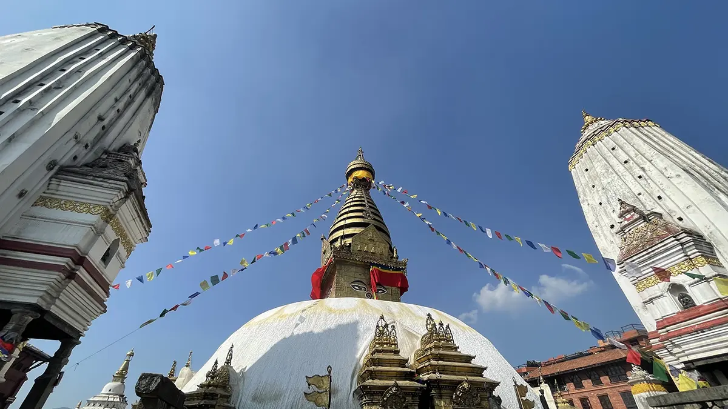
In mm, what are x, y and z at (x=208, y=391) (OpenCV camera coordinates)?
(-4049, 4861, 8492)

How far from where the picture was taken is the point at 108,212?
29.2 ft

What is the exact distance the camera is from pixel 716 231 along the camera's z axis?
49.3 ft

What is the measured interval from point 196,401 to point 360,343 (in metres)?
4.82

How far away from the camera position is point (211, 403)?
27.5ft

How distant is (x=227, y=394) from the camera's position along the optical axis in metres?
8.73

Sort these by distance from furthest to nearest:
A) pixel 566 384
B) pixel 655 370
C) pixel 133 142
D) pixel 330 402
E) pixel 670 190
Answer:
pixel 566 384 > pixel 670 190 > pixel 133 142 > pixel 655 370 > pixel 330 402

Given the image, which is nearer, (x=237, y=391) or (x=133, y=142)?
(x=237, y=391)

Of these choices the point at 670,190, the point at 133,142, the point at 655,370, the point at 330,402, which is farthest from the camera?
the point at 670,190

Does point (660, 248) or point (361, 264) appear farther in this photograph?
point (361, 264)

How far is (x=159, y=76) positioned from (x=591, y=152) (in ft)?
98.3

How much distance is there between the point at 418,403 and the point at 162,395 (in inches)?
236

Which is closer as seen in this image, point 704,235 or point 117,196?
point 117,196

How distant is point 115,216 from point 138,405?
16.2 ft

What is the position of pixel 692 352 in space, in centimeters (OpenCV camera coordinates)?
(1272, 573, 1264)

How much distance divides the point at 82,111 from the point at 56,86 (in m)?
0.97

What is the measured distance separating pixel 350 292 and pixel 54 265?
49.8 feet

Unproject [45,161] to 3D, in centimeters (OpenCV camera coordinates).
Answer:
(-849, -115, 871)

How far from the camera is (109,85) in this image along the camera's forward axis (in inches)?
463

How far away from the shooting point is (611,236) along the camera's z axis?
74.5ft

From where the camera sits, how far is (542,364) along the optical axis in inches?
1345

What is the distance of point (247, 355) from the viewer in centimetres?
1055

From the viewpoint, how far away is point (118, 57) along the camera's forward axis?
13.6m
